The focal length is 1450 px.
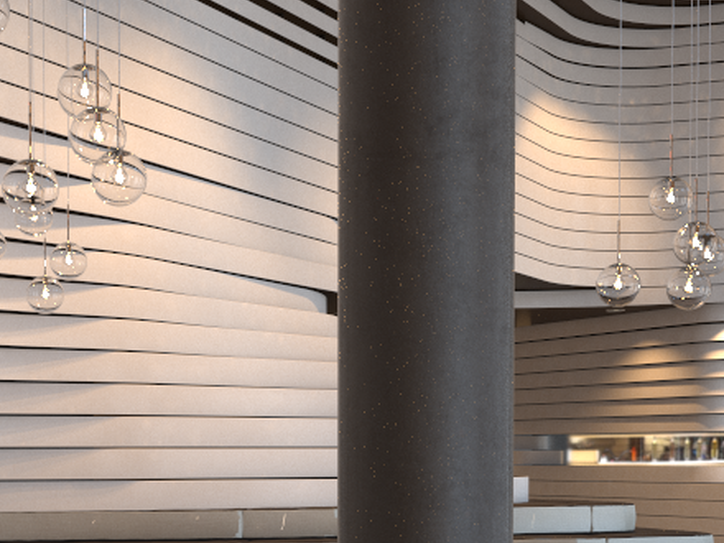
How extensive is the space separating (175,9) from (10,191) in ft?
15.3

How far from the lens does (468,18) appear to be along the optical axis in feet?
10.2

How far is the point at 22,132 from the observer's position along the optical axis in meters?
7.40

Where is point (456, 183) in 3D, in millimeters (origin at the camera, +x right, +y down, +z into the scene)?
(187, -172, 3055)

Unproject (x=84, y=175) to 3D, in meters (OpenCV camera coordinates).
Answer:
(-1.48, -0.52, 7.83)

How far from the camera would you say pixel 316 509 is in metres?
8.25

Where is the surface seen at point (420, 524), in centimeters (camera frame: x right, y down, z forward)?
(12, 51, 296)

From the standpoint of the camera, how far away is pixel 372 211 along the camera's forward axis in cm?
308

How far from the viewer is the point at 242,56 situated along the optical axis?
9.39 meters

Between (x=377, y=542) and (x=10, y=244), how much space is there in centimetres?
497

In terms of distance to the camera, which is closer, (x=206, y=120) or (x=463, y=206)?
(x=463, y=206)

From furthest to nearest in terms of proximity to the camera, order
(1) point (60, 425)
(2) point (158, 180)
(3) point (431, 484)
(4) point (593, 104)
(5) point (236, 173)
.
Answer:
(4) point (593, 104)
(5) point (236, 173)
(2) point (158, 180)
(1) point (60, 425)
(3) point (431, 484)

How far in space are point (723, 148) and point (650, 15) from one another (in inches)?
58.1

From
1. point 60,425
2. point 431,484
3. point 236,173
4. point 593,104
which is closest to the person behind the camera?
point 431,484

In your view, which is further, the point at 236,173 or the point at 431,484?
the point at 236,173

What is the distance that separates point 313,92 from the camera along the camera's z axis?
10.2m

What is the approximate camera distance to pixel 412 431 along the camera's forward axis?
118 inches

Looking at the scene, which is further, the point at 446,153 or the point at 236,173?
the point at 236,173

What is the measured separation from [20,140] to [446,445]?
4898mm

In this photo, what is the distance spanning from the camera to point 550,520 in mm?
8756

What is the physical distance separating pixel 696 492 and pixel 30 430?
959 cm

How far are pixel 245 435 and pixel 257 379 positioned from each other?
42 cm

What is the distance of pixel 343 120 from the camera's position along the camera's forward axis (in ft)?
10.5
